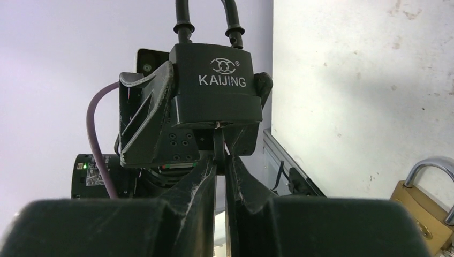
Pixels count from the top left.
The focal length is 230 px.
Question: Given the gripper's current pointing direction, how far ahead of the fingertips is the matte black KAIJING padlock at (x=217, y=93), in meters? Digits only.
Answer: 0.019

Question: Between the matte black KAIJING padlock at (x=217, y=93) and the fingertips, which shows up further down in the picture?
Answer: the fingertips

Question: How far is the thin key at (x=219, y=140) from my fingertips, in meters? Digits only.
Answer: 0.014

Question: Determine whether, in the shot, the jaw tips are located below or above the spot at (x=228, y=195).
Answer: above

